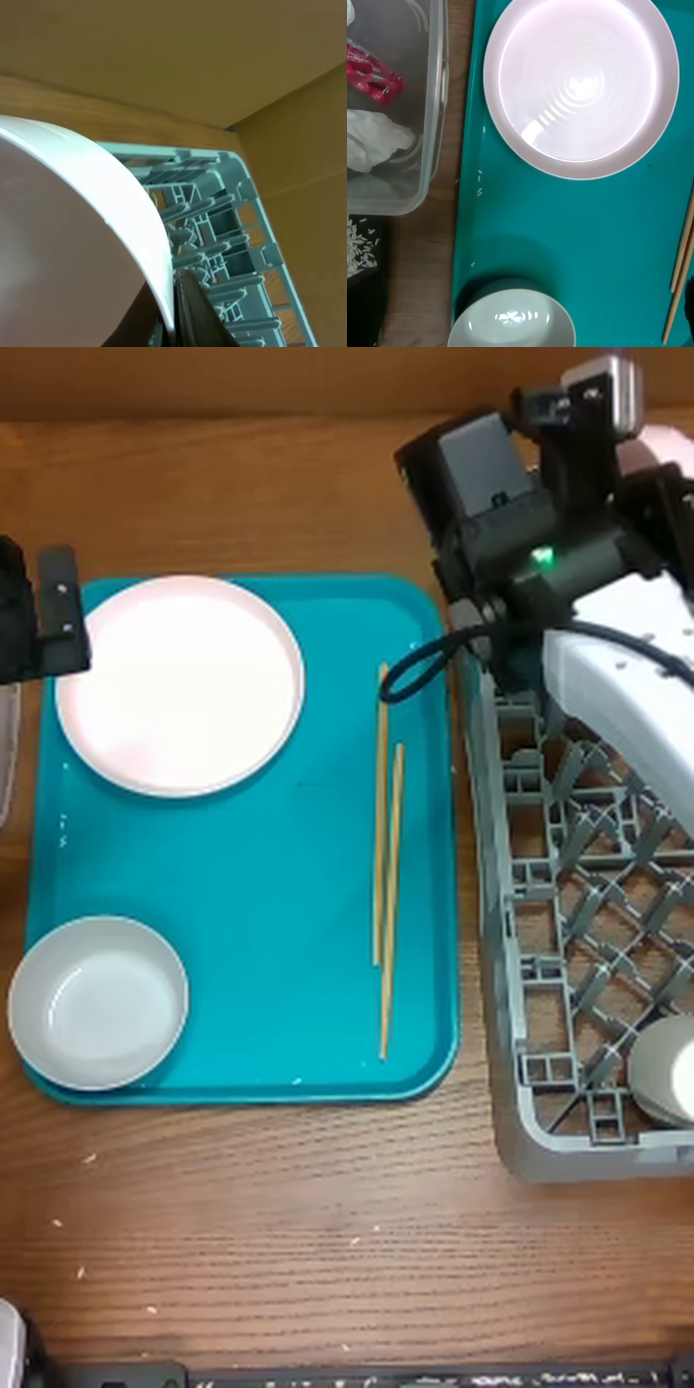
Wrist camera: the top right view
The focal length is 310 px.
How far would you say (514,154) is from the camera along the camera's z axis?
0.309m

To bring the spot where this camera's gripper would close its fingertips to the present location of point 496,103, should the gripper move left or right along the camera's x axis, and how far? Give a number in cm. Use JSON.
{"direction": "left", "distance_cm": 2.6}

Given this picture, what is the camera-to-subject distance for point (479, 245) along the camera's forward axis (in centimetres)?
32.0

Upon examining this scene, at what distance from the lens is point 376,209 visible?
0.670 ft

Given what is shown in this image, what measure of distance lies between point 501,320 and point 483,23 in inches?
11.56

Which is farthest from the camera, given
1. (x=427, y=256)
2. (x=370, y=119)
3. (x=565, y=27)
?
(x=427, y=256)

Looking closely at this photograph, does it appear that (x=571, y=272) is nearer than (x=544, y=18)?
No

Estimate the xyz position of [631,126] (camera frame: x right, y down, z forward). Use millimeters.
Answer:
(112, -48, 309)

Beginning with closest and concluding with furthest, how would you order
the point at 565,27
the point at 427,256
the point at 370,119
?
the point at 370,119 → the point at 565,27 → the point at 427,256

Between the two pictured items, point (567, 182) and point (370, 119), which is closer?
point (370, 119)

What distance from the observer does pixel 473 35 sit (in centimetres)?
27.7

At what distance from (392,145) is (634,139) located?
8.98 inches

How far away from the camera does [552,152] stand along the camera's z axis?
306mm

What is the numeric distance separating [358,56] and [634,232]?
30.6 centimetres

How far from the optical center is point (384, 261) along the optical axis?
0.310 meters

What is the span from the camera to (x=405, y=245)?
1.028 feet

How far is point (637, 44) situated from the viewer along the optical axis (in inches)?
11.63

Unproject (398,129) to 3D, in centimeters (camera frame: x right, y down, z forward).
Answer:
(-10.4, -3.7, 27.3)

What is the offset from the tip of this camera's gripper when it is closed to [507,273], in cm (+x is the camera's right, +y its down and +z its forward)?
(-1.8, 7.0, 23.3)

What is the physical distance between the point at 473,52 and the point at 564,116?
101 mm

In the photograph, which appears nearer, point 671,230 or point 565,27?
point 565,27

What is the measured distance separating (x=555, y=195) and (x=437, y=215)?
0.392ft

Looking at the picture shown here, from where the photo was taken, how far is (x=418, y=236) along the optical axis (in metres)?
0.313

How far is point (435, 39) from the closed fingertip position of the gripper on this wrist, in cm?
16.1

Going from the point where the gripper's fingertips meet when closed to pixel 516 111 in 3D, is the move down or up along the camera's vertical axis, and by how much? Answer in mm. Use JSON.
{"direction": "up", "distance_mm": 92}

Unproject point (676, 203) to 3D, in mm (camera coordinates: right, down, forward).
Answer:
(173, 34, 337)

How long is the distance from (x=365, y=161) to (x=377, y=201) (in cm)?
8.1
